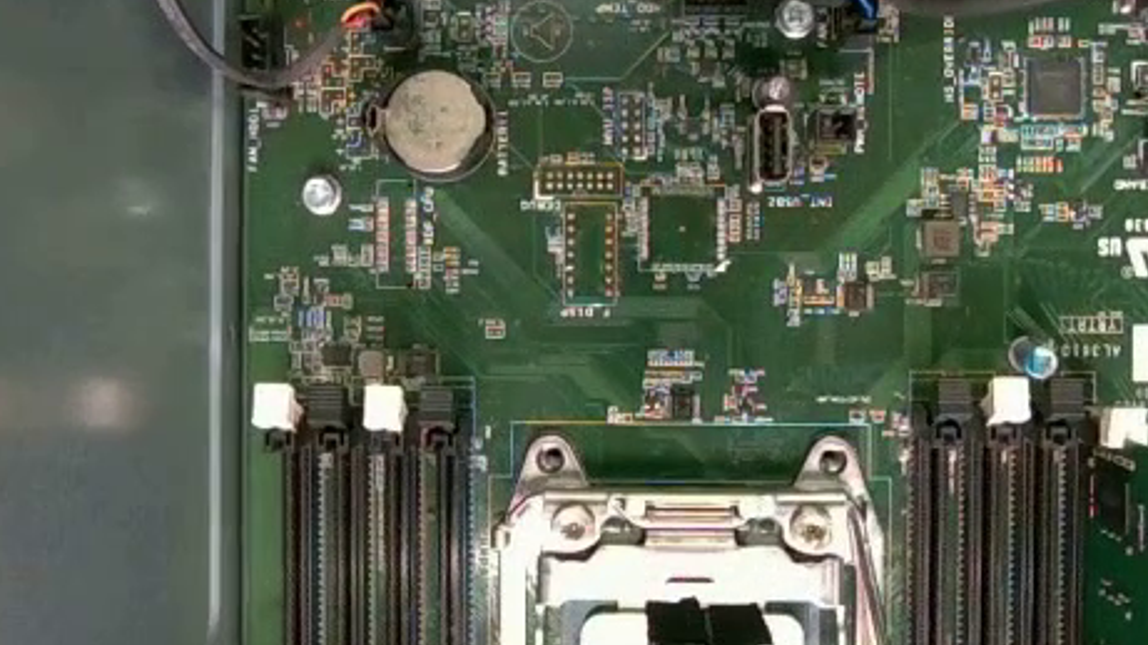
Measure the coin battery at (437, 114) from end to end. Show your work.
Physical size ~ 2.1 cm
Opposite edges: (437, 70), (437, 180)
Apparent size = 180 - 70 = 110 px
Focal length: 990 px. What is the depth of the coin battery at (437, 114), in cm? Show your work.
Distance = focal length * physical size / apparent size = 990 * 2.1 / 110 = 18.9 cm
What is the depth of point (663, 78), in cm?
19.7
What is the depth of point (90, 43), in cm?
15.0
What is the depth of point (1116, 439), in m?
0.176
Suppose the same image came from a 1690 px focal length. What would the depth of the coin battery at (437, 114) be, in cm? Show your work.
Distance = focal length * physical size / apparent size = 1690 * 2.1 / 110 = 32.3 cm
